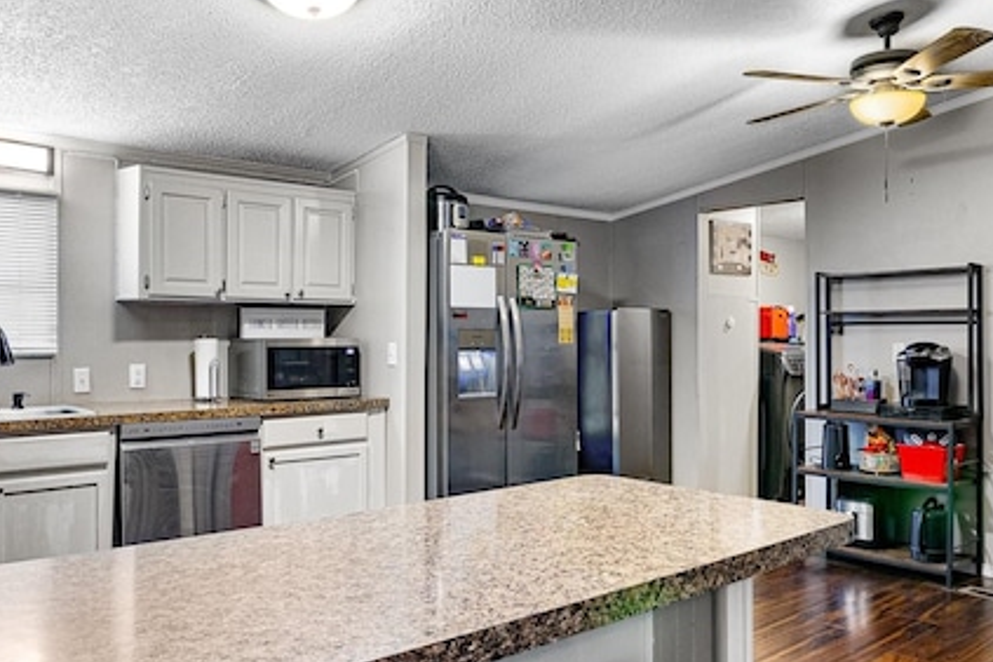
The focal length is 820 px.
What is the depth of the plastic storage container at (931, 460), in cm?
448.0
